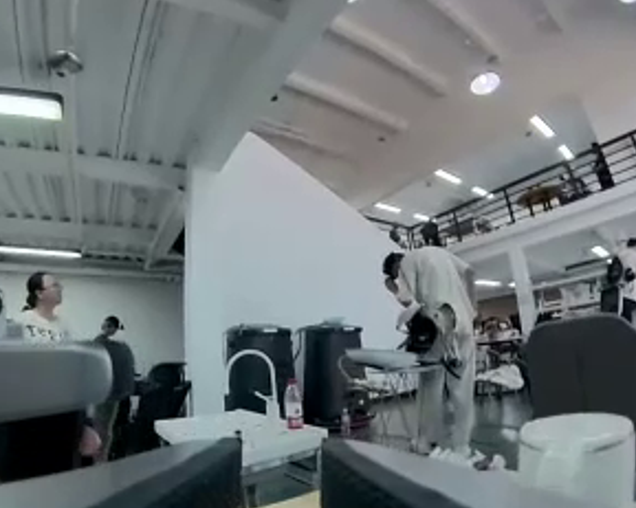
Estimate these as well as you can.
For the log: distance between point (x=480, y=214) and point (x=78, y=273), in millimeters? 7467 mm
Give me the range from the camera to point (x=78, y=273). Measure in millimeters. 4063 mm
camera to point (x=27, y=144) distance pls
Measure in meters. 2.171 m
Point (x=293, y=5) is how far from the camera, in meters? 1.466 m
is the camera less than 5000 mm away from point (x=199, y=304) yep
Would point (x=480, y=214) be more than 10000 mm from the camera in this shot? nope
